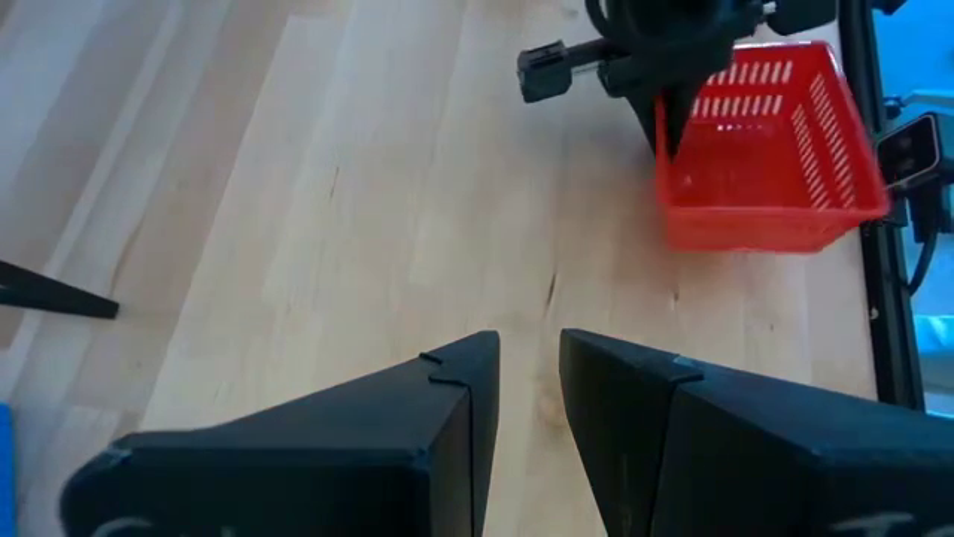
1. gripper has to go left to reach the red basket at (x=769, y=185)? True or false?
False
